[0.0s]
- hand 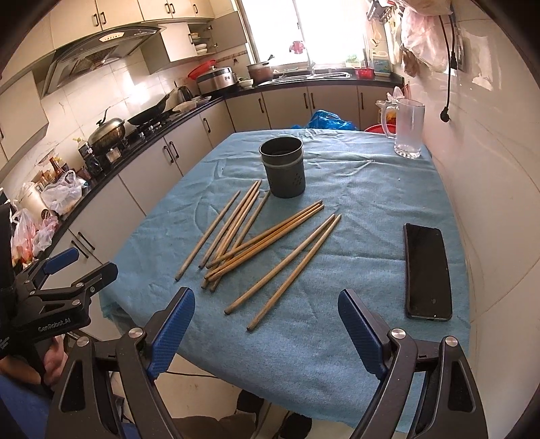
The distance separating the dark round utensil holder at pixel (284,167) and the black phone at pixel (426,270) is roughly 29 centimetres.
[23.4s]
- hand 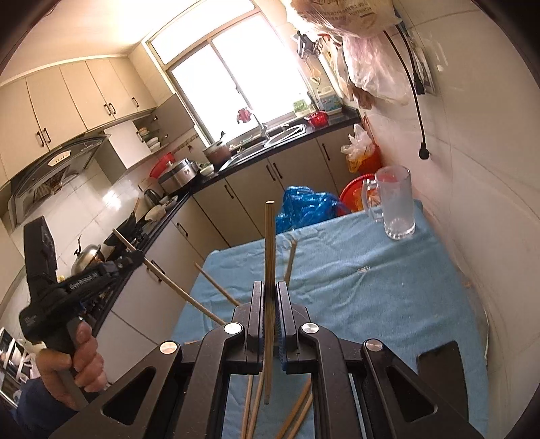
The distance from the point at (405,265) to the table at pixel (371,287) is 9 centimetres.
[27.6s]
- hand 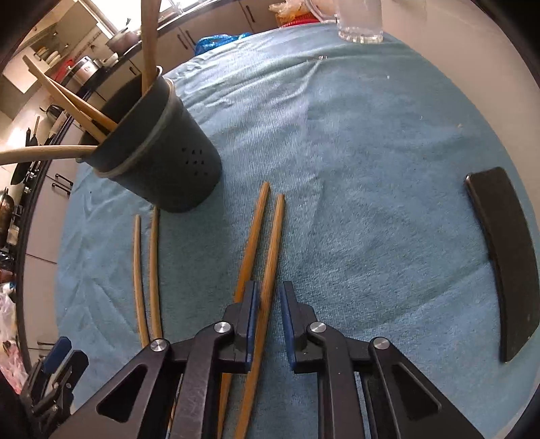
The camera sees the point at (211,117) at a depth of 20 centimetres.
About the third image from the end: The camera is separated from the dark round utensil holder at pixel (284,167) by 35 centimetres.
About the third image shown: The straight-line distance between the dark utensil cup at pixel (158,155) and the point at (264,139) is 10 centimetres.
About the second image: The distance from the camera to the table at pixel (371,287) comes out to 36 centimetres.
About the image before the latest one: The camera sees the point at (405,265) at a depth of 35 centimetres.
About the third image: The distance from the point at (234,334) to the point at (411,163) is 17 centimetres.
